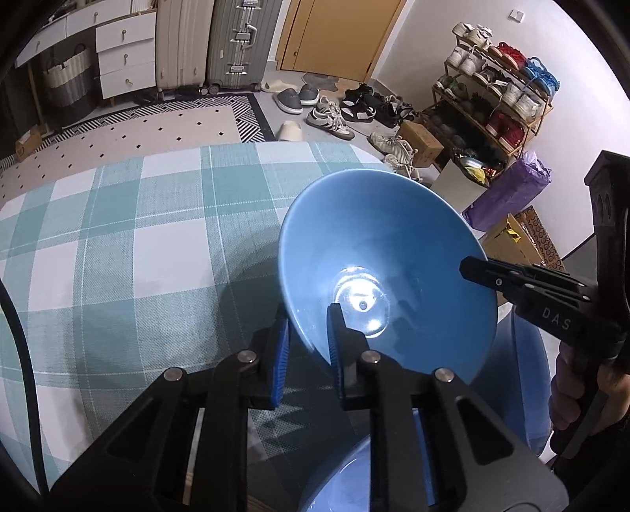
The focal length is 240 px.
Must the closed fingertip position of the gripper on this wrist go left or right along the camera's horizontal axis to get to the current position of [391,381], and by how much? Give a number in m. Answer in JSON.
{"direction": "right", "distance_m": 0.026}

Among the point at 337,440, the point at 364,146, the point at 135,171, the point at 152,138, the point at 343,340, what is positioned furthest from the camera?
the point at 364,146

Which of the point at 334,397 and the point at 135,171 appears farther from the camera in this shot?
the point at 135,171

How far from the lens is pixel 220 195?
27.1 centimetres

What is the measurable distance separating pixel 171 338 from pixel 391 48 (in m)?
3.24

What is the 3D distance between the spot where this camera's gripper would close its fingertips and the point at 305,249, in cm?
4.9

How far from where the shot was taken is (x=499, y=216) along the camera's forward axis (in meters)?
1.24

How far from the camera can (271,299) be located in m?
0.22

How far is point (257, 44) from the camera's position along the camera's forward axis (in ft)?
3.92

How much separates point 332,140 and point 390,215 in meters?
1.35

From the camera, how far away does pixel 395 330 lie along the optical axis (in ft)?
0.65

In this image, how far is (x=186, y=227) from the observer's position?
0.24m

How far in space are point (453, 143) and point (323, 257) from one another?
1.79 m

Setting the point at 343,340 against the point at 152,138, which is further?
the point at 152,138

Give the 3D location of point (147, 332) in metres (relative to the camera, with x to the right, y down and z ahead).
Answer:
(-0.144, 0.080, 0.170)

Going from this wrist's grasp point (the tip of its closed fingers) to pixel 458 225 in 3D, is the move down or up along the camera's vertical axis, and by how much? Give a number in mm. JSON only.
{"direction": "up", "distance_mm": 53}

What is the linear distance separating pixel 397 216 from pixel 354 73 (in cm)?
289.2

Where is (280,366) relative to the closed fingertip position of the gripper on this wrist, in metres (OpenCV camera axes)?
(-0.009, 0.010, -0.052)

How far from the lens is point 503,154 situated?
3.934 feet

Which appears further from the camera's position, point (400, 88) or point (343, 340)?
point (400, 88)

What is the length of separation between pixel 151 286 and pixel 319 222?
169mm

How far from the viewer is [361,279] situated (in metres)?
0.22

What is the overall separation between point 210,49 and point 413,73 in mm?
2008

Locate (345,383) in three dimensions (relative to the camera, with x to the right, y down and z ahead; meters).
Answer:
(0.012, 0.045, 0.068)

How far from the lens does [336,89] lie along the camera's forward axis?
6.691 feet

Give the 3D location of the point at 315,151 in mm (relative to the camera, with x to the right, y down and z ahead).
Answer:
(14, -147, 365)

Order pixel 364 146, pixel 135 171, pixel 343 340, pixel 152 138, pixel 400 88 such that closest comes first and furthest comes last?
pixel 343 340 < pixel 135 171 < pixel 152 138 < pixel 364 146 < pixel 400 88
